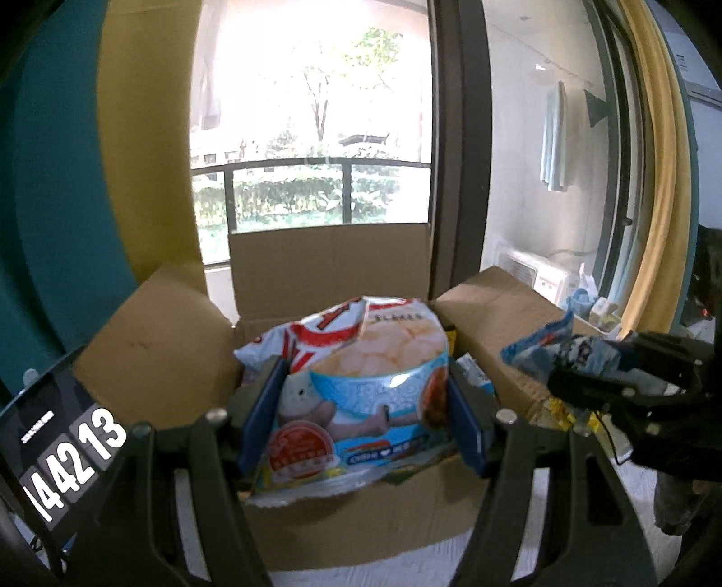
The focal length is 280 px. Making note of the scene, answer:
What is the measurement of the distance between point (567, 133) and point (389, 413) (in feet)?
5.703

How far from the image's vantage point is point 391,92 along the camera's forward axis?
154.8cm

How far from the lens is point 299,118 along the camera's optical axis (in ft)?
4.788

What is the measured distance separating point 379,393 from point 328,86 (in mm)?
1903

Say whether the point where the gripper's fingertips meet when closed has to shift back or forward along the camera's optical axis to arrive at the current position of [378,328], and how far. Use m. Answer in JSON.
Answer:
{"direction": "back", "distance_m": 0.027}

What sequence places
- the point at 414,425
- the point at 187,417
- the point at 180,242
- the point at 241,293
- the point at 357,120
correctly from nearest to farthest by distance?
the point at 414,425, the point at 187,417, the point at 180,242, the point at 241,293, the point at 357,120

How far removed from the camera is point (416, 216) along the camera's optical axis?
2.043 meters

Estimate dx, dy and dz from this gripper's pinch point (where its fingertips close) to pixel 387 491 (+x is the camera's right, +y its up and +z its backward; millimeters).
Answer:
(19, -94, -15)

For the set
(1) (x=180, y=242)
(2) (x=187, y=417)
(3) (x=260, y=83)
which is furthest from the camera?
(3) (x=260, y=83)

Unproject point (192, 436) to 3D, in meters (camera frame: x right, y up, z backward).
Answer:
(-0.047, -0.041, -0.061)

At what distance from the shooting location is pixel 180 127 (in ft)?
0.599

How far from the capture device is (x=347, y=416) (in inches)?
3.39

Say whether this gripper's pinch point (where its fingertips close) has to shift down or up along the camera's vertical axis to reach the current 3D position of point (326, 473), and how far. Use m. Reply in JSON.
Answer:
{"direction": "down", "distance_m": 0.027}

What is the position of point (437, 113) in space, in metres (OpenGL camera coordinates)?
(0.117, 0.264, -0.334)

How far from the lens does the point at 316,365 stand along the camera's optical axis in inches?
3.80

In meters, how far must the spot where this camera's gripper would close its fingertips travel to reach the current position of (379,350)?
0.036

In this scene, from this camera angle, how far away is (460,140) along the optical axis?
316 mm

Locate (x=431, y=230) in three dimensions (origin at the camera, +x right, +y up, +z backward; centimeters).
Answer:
(11.2, 9.6, -40.7)

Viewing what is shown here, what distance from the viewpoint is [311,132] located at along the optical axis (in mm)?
1530

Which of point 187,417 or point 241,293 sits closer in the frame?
point 187,417

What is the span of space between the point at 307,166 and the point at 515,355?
1.738m

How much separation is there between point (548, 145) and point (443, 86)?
1.465 m

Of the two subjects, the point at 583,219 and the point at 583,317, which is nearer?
the point at 583,317

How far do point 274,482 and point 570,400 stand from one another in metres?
0.148

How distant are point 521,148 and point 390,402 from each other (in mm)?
2270

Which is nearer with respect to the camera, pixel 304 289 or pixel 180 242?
pixel 180 242

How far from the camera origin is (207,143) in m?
1.309
